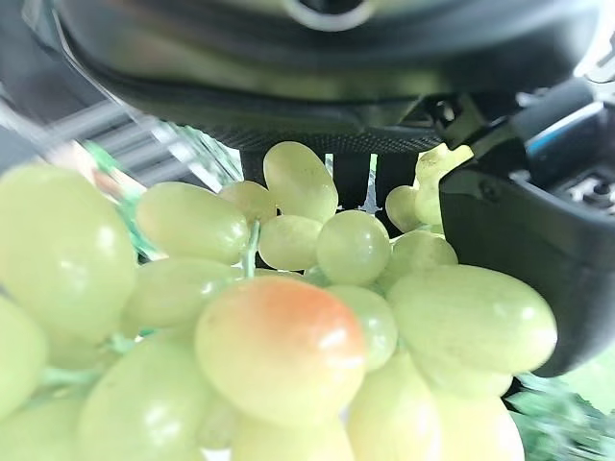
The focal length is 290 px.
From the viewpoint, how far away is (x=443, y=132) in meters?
0.063

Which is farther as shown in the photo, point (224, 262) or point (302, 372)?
point (224, 262)

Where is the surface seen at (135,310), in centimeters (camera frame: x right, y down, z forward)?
(-4.1, 1.5, 6.3)

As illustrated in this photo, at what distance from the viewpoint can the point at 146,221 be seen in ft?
0.251

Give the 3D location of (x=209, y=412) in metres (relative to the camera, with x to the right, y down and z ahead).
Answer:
(-0.022, 0.033, 0.057)

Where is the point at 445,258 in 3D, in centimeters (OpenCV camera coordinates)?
(3.2, 0.5, 7.5)

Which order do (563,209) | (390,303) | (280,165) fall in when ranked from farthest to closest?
(280,165) > (390,303) > (563,209)

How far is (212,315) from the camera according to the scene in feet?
0.201

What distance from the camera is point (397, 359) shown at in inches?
2.75

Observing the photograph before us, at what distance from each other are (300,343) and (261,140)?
7.1 cm

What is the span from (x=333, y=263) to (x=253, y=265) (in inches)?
0.87

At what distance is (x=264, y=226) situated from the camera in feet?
0.335

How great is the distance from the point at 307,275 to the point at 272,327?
1.30 inches

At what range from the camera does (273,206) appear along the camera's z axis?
0.111m

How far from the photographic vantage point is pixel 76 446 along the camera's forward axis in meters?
0.052

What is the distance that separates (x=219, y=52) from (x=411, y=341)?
69 mm

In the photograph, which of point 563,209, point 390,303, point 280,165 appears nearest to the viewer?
point 563,209

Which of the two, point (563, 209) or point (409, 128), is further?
point (409, 128)

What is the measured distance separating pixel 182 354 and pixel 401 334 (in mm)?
49

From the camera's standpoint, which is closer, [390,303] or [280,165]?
[390,303]

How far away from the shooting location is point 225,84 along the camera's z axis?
0.052 meters

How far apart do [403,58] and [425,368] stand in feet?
0.212

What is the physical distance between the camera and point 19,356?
51mm
